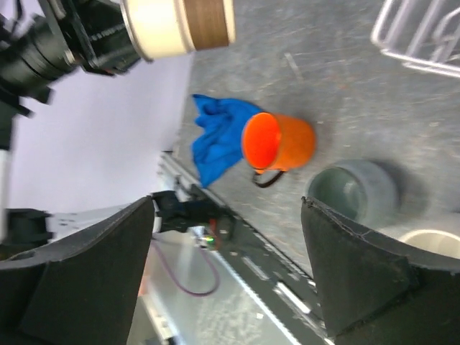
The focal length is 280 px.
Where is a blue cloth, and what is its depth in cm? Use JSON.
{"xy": [224, 116], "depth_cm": 62.4}
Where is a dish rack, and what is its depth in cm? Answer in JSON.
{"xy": [414, 31], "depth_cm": 33.7}
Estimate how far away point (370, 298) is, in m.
0.078
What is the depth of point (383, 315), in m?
0.072
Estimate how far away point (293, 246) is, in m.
0.490
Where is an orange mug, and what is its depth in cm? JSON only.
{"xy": [280, 139], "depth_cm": 39.5}
